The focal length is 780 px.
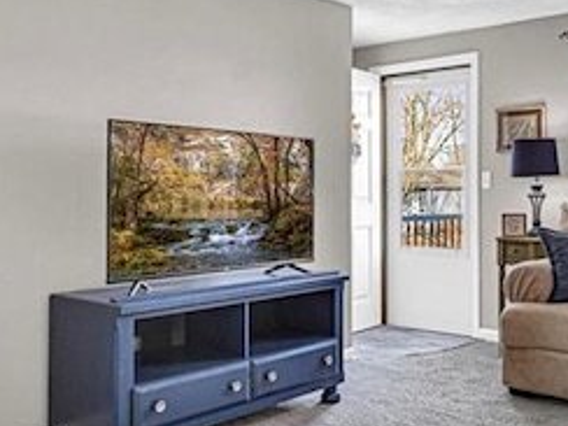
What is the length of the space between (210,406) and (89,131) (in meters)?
1.33

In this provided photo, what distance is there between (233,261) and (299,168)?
708 mm

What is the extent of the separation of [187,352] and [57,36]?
1505mm

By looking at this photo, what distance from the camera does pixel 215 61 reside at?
4.20 meters

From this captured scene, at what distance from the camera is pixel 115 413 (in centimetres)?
321

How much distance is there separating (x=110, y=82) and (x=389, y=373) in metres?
2.19

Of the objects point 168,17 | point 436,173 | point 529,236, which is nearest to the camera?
point 168,17

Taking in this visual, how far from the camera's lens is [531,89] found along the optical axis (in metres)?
5.12

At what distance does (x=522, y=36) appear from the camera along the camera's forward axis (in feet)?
17.0

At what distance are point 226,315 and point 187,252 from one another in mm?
402

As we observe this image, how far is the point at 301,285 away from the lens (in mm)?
3910

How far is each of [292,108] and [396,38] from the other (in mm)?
1673

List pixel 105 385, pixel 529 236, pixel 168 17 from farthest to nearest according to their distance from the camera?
pixel 529 236 → pixel 168 17 → pixel 105 385

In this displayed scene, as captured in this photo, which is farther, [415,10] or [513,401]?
[415,10]

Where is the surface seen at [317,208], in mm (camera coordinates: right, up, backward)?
(217, 28, -4727)

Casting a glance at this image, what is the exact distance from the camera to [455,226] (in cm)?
576

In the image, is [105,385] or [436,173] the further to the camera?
[436,173]

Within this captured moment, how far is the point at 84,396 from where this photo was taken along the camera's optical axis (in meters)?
3.39

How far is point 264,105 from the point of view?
14.5 feet

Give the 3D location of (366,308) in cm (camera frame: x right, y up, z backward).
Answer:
(64, -73, -594)

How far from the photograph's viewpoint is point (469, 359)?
188 inches

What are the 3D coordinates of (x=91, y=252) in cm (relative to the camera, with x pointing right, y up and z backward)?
(-82, -18, -373)

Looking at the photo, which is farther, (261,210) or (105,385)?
(261,210)
